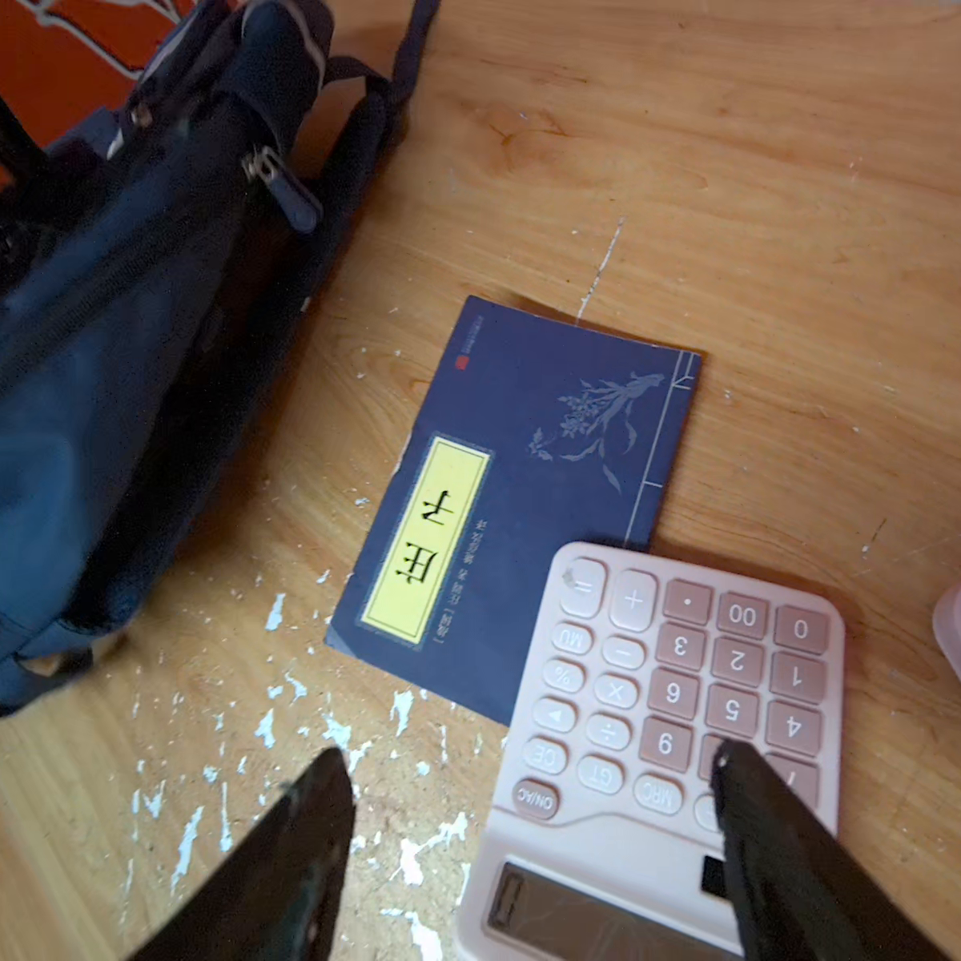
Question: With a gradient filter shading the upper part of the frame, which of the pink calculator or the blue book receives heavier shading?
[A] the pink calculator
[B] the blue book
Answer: B

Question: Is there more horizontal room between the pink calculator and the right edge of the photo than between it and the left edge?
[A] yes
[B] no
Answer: B

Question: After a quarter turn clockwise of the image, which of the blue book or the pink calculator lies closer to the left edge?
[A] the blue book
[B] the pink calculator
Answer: B

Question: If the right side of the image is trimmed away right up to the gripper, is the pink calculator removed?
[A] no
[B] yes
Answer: B

